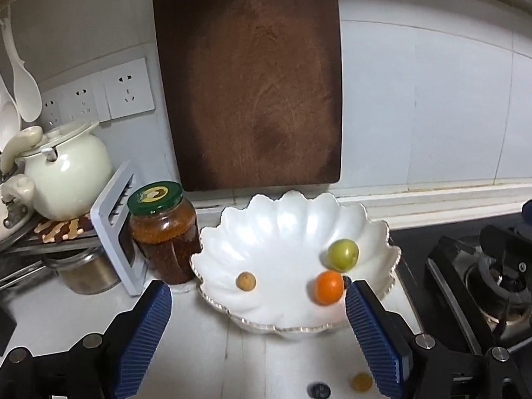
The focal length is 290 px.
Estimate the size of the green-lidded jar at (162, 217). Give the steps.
True span ≈ 15.8 cm
Edge pixels: (158, 181), (170, 284)
Span in the image = √((170 − 158)² + (284 − 181)²) = 104 px
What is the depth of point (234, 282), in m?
0.413
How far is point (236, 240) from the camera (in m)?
0.461
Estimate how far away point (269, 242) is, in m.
0.480
